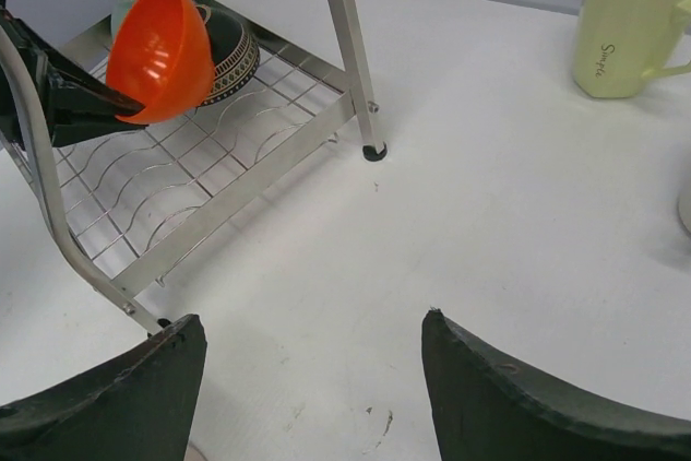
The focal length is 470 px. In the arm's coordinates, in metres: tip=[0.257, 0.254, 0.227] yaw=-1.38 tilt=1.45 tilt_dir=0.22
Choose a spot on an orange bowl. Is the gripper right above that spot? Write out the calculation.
Orange bowl: pixel (153, 48)
Going straight down, the gripper lands at: (388, 451)
Gap right in the image ≈ -0.161 m
Gap up in the image ≈ 0.310 m
Image right, in the arm's axes = (cos(yaw), sin(yaw)) = (cos(-1.38), sin(-1.38)) = (0.190, -0.982)
Image up, in the arm's axes = (-sin(yaw), cos(yaw)) = (0.982, 0.190)
Move = gap right · image right + gap up · image up = -0.161 · (0.190, -0.982) + 0.310 · (0.982, 0.190) = (0.274, 0.217) m
New position = tip + move = (0.257, 0.254) + (0.274, 0.217) = (0.531, 0.471) m
Length of the move = √(0.274² + 0.217²) = 0.350 m
Lined up (within 0.02 m)? 0.350 ≥ 0.02, so no
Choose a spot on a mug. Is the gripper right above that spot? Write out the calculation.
Mug: pixel (632, 30)
Going straight down, the gripper lands at: (388, 451)
Gap right in the image ≈ 0.221 m
Gap up in the image ≈ 0.283 m
Image right, in the arm's axes = (cos(yaw), sin(yaw)) = (cos(-1.38), sin(-1.38)) = (0.190, -0.982)
Image up, in the arm's axes = (-sin(yaw), cos(yaw)) = (0.982, 0.190)
Move = gap right · image right + gap up · image up = 0.221 · (0.190, -0.982) + 0.283 · (0.982, 0.190) = (0.320, -0.163) m
New position = tip + move = (0.257, 0.254) + (0.320, -0.163) = (0.577, 0.091) m
Length of the move = √(0.320² + (-0.163)²) = 0.359 m
Lined up (within 0.02 m)? 0.359 ≥ 0.02, so no
